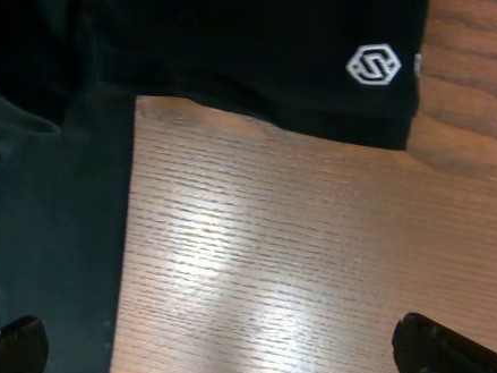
**will need to grip the logo at (373, 66), how wide is it
In mm, please. Format: JSON**
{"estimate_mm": 18}

**From this vantage point, how far off is the logo at (373, 66) in mm? Format: JSON**
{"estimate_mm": 148}

